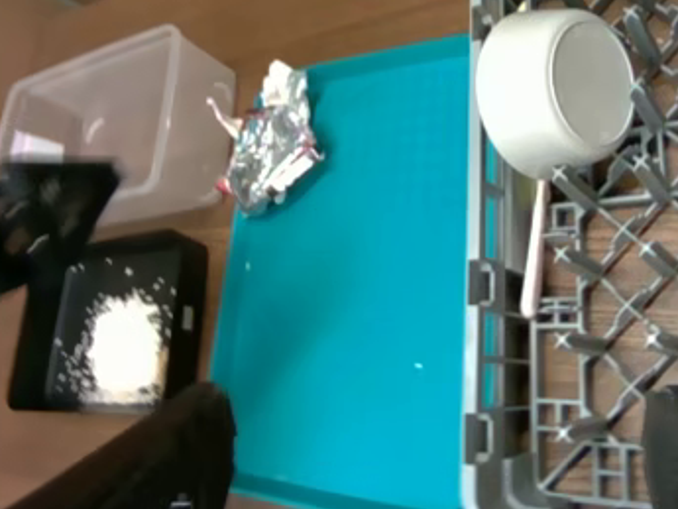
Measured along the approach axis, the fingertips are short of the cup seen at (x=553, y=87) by 323 millimetres.
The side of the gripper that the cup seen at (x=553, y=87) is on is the right.
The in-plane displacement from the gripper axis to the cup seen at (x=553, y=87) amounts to 72 millimetres to the right and 42 millimetres down.
